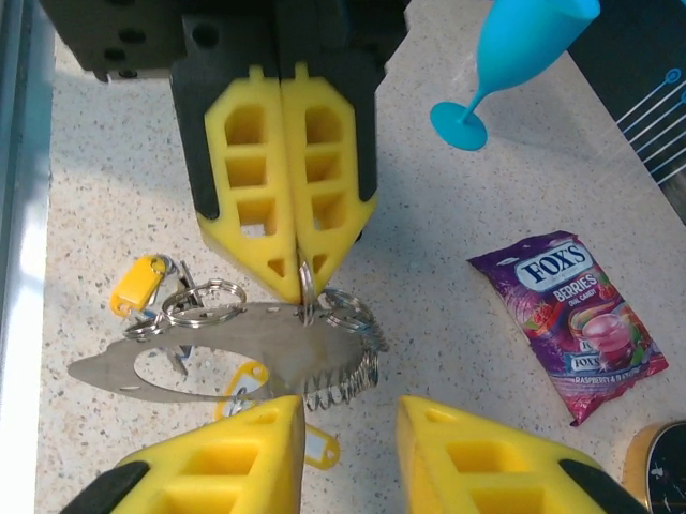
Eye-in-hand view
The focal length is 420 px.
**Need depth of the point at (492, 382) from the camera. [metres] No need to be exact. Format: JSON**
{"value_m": 0.35}

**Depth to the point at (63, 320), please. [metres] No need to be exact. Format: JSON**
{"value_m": 0.27}

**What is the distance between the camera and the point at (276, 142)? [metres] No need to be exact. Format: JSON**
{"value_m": 0.11}

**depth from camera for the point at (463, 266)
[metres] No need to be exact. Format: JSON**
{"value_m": 0.39}

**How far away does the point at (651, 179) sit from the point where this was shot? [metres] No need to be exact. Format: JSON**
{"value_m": 0.57}

